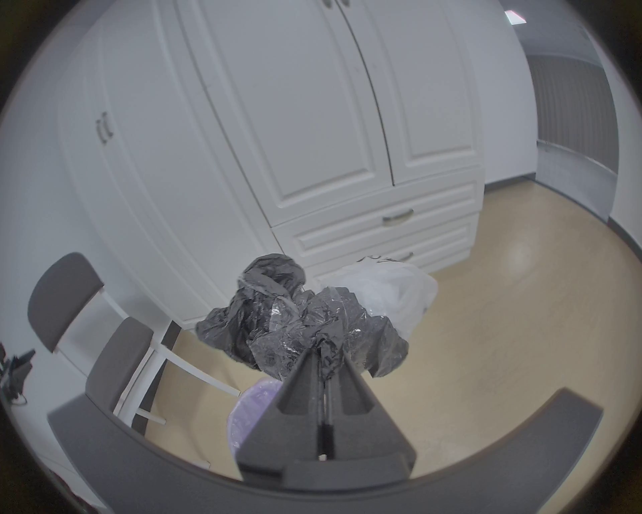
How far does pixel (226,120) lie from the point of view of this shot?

340 millimeters.

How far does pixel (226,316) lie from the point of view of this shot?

111 millimeters.

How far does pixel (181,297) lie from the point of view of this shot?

665 millimeters.

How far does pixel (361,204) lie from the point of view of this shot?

505 millimeters.

